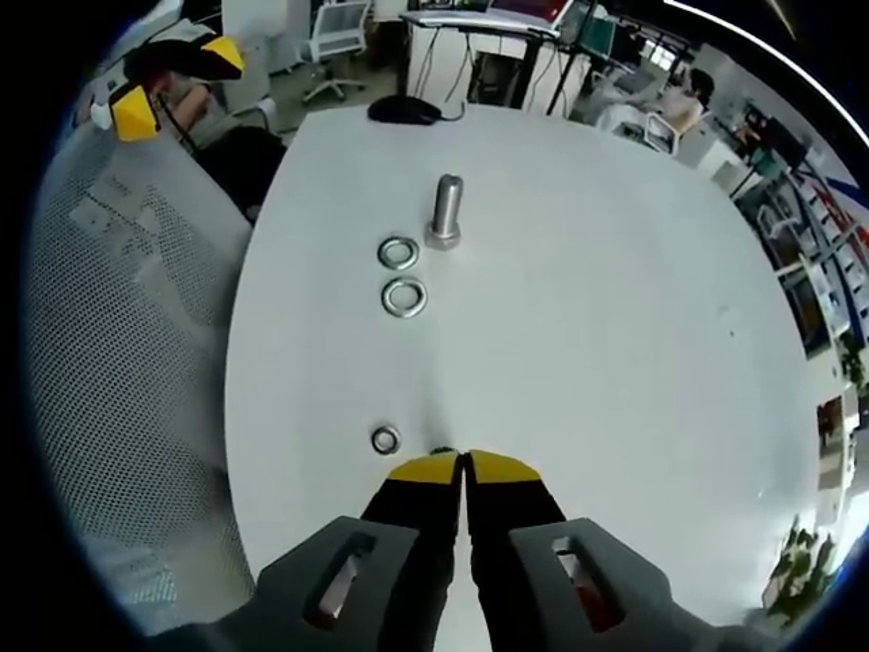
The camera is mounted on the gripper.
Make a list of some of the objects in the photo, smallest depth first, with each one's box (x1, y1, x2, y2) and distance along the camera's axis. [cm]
silver metal washer: [371, 425, 401, 455], 17.4 cm
silver metal washer: [382, 277, 428, 319], 21.4 cm
silver metal bolt: [424, 174, 463, 251], 23.3 cm
silver metal washer: [377, 236, 420, 272], 24.0 cm
black computer mouse: [368, 95, 443, 125], 32.5 cm
white office chair: [644, 113, 680, 156], 130.3 cm

